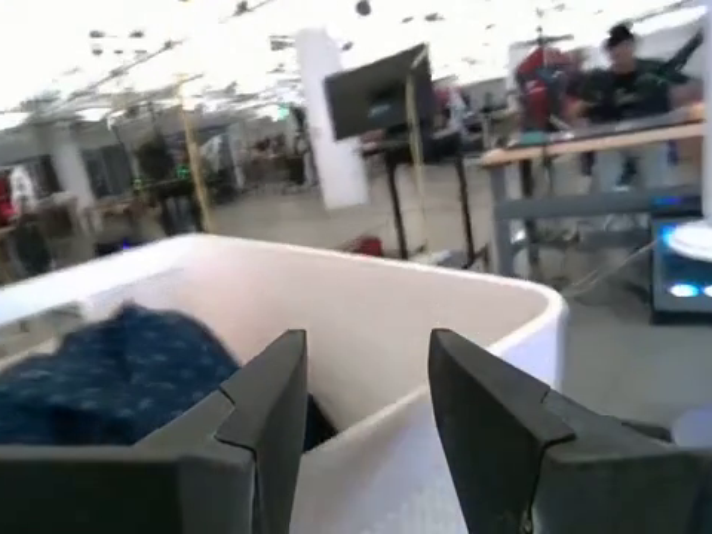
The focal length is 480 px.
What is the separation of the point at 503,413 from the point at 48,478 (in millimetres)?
58

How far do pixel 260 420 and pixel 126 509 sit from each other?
3.1 cm

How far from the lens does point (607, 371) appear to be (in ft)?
7.657

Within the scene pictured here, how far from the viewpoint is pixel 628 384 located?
2.202 metres

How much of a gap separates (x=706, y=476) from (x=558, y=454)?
0.021m

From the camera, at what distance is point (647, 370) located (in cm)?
230.0

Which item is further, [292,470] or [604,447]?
[292,470]

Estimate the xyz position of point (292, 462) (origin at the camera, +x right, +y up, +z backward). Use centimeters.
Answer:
(-1.1, -3.5, -8.4)

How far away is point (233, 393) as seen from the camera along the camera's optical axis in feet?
0.235

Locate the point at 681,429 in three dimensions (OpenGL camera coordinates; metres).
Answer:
(1.201, -0.603, -1.865)

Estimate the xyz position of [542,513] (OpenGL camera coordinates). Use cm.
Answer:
(2.3, -3.1, -6.2)

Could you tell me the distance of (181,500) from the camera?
3.6 centimetres

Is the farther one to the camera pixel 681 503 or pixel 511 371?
pixel 511 371

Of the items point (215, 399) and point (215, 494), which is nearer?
point (215, 494)

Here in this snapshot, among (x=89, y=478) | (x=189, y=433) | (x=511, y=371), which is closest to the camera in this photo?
(x=89, y=478)

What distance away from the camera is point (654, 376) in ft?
7.378

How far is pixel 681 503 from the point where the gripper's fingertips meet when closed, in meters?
0.073

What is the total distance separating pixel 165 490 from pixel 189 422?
0.031m

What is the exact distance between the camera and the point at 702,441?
178.7cm

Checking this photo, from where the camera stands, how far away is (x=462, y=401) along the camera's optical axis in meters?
0.085

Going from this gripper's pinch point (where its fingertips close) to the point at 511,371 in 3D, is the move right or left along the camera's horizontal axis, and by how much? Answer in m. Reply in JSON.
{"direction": "right", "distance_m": 0.024}

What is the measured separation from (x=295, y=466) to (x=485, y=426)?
0.116 feet

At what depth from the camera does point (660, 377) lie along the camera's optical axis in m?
2.230

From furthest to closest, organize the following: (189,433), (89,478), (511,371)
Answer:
1. (511,371)
2. (189,433)
3. (89,478)

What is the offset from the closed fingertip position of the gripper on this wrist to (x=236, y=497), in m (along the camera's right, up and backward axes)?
(-0.014, -0.006, 0.059)

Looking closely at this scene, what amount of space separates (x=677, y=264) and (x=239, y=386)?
10.308 feet
